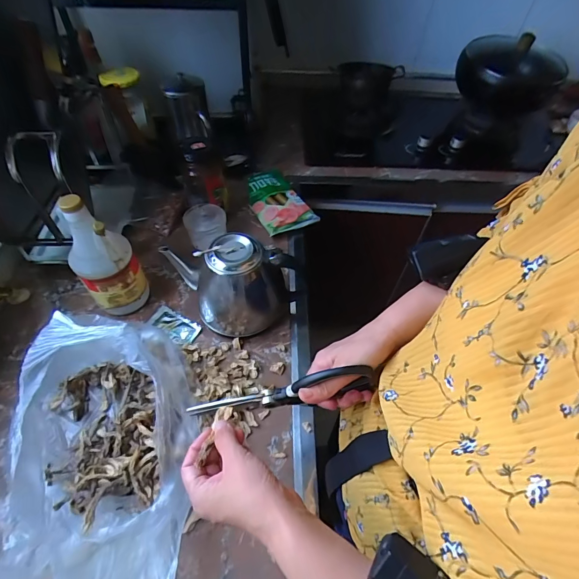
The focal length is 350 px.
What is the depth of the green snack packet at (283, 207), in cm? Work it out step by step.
Opposite edges: (251, 175), (297, 229)
Real span ≈ 15.9 cm
Span in pixels = √((297 - 251)² + (229 - 175)²) = 71 px
Distance = focal length × real span / span in pixels = 350 × 15.9 / 71 = 78.4 cm
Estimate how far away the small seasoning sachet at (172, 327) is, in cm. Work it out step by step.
Opposite edges: (155, 312), (194, 340)
Real span ≈ 8.2 cm
Span in pixels = √((194 - 155)² + (340 - 312)²) = 48 px
Distance = focal length × real span / span in pixels = 350 × 8.2 / 48 = 59.8 cm
